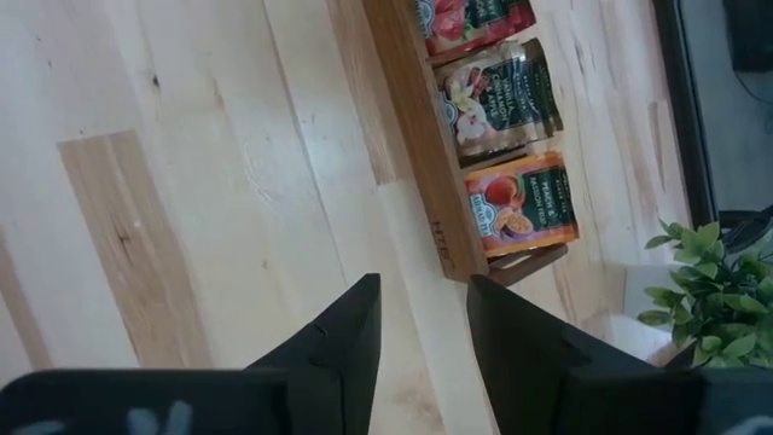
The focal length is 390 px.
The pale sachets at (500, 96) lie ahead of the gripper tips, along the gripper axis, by 17.9 cm.
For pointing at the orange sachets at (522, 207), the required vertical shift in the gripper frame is down.
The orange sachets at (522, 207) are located 19.1 cm from the end effector's fingertips.
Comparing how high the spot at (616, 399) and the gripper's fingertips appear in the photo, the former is lower.
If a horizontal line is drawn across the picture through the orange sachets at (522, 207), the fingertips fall below it.
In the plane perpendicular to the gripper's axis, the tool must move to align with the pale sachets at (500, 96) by 6.4 cm to the right and 4.2 cm up.
